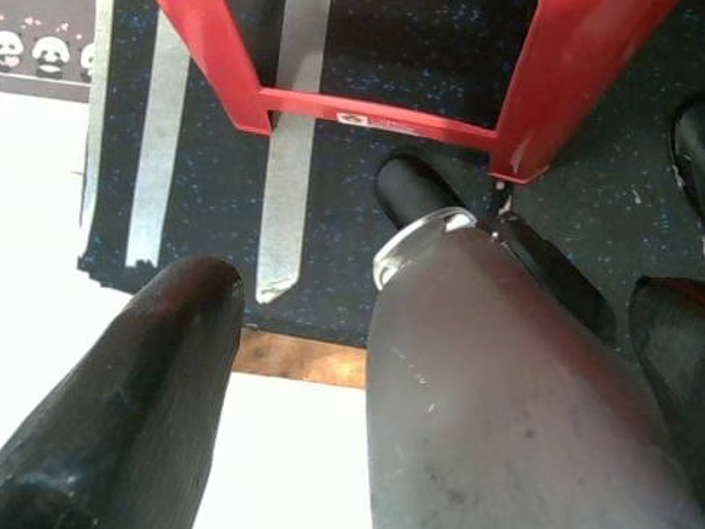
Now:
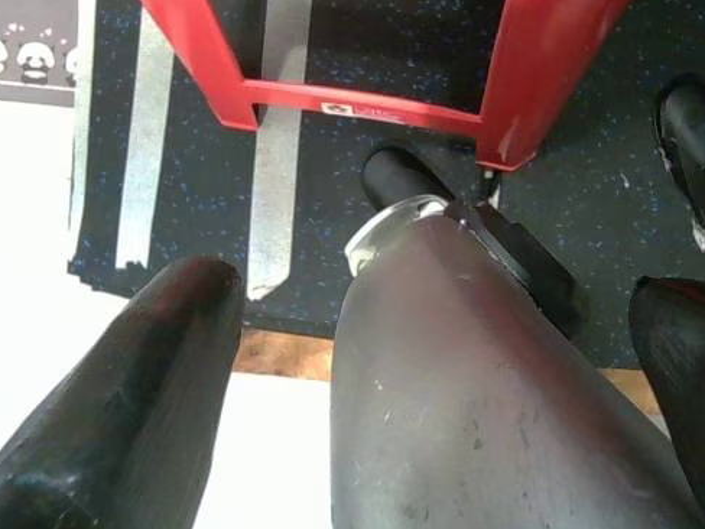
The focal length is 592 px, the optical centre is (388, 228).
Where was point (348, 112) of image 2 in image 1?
[363, 122]
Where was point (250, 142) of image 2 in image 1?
[264, 146]
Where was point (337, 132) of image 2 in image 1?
[350, 139]
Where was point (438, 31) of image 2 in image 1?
[455, 40]
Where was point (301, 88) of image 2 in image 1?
[316, 98]
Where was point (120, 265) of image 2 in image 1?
[130, 263]
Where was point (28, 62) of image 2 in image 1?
[43, 57]
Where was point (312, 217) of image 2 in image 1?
[323, 223]
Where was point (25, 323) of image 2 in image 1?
[32, 316]
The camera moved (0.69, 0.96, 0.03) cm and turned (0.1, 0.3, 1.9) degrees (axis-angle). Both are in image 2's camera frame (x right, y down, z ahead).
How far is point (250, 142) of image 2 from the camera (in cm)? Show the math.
In image 1: (264, 146)
Lens distortion: small
Without the rotation = (264, 146) rotated by (-0.1, -0.3, -1.9) degrees = (258, 151)
Disparity in y = 151 − 142 = 9 px, too small to triangulate
Estimated depth ≈ 62.1 cm
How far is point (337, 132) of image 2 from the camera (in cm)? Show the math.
In image 1: (350, 139)
Lens distortion: small
Without the rotation = (350, 139) rotated by (-0.1, -0.3, -1.9) degrees = (344, 141)
Disparity in y = 141 − 132 = 9 px, too small to triangulate
Estimated depth ≈ 61.9 cm
